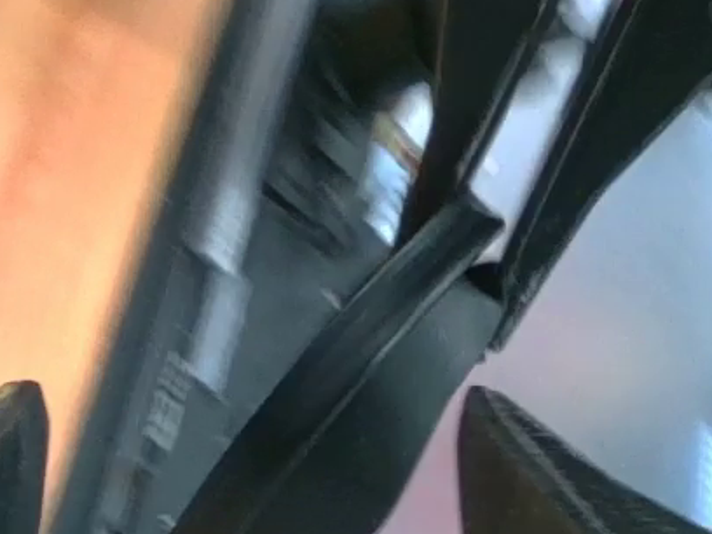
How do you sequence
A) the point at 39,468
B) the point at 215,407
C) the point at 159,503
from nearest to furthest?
the point at 39,468
the point at 159,503
the point at 215,407

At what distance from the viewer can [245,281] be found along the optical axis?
528 millimetres

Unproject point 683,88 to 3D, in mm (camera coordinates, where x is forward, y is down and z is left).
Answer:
(159, -24, -44)

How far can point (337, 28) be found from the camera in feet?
1.93

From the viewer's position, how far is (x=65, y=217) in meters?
0.46

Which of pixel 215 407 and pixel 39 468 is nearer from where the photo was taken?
pixel 39 468

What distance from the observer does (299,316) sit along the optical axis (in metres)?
0.55

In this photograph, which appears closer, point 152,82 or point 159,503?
point 159,503

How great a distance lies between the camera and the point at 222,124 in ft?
1.77

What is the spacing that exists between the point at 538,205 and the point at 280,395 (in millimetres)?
50

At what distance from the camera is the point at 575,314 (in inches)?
29.44

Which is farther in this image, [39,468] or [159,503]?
[159,503]

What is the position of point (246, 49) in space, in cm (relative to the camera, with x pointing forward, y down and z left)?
(56.4, -10.8, 5.6)

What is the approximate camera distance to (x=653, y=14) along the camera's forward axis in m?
0.15

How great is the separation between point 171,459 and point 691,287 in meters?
0.54

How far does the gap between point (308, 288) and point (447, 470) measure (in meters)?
0.13

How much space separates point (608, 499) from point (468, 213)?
0.259ft

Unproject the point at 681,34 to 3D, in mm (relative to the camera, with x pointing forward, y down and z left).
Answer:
(153, -31, -42)

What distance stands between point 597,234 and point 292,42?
30.2cm

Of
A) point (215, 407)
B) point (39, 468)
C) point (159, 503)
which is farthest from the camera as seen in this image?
point (215, 407)

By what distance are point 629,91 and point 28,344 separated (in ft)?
1.06

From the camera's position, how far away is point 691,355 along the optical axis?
2.845ft

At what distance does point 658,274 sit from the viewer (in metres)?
0.85
